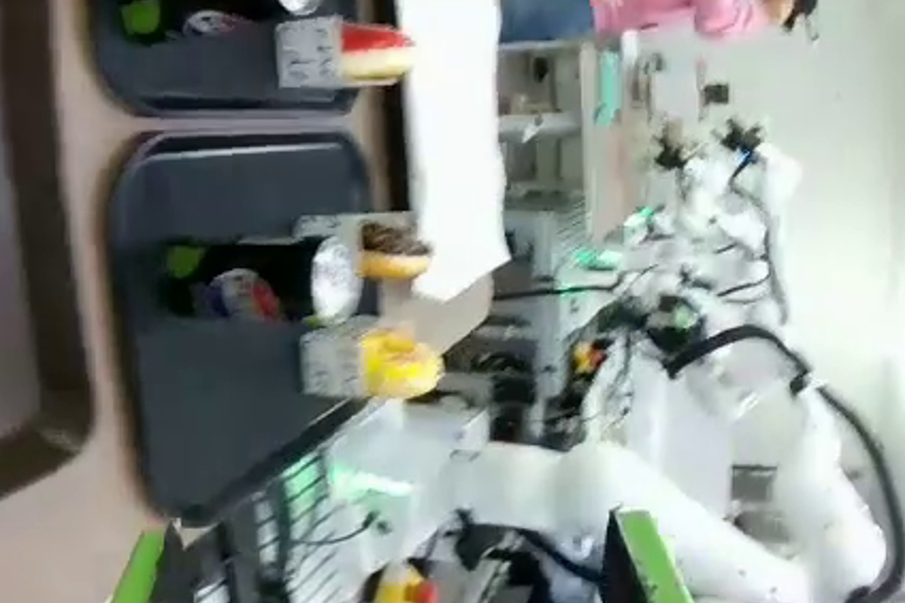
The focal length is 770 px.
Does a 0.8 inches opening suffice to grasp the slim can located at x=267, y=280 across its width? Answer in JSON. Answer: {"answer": false}
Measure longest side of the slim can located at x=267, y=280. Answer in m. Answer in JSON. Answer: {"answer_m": 0.130}
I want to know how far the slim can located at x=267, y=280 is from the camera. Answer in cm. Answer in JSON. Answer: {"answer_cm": 47.4}
